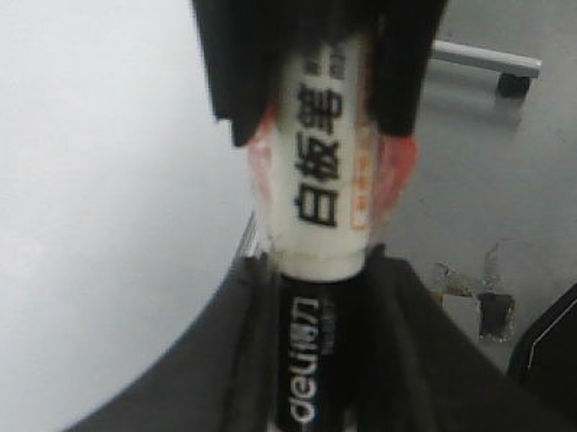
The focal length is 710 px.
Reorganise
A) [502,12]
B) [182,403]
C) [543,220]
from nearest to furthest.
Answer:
[182,403]
[543,220]
[502,12]

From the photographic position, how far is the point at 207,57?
88 millimetres

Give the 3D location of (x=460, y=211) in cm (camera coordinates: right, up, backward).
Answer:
(28.7, 0.7, -117.5)

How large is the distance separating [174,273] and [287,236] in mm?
301

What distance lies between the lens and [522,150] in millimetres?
1210

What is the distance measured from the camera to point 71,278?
14.14 inches

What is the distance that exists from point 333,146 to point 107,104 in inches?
11.44

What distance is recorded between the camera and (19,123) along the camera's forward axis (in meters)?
0.337

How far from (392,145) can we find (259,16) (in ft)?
0.095

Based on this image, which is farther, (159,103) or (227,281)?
(159,103)

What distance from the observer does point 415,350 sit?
0.089m

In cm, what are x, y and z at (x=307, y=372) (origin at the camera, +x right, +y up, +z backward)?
(0.3, -2.4, -11.4)

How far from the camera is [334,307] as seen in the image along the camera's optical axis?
4.36 inches

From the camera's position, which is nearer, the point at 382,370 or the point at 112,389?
the point at 382,370

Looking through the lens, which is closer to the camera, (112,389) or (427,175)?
(112,389)

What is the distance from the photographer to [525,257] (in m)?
1.115

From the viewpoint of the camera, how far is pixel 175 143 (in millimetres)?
397

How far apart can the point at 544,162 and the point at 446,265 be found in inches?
10.09

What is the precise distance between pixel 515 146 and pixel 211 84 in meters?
1.202

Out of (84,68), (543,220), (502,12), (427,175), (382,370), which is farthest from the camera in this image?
(502,12)

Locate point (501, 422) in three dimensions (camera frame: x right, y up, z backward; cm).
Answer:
(2.1, -2.1, -7.3)

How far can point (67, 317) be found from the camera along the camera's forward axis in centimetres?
35.8

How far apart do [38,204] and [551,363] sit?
745mm
